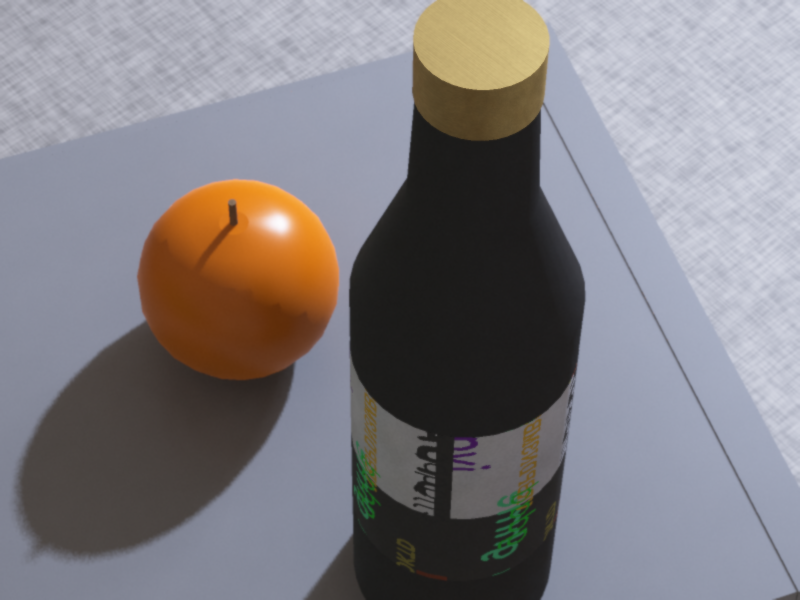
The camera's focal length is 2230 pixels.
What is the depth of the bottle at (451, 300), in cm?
56.0
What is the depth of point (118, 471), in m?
0.692
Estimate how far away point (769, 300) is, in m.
1.326
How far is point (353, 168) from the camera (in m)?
0.764
